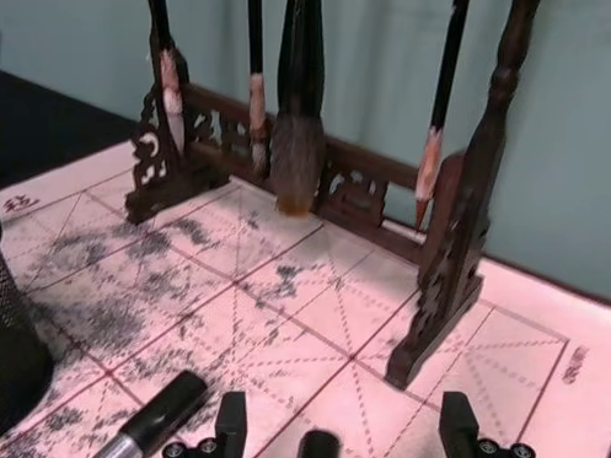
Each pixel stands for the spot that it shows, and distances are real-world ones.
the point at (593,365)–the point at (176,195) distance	0.33 m
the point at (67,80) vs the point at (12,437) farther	The point at (67,80)
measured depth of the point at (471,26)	0.32 m
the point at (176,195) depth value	0.42 m
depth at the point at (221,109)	0.34 m
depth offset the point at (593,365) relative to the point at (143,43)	-0.24 m
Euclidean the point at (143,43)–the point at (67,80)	0.16 m
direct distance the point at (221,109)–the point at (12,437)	0.23 m
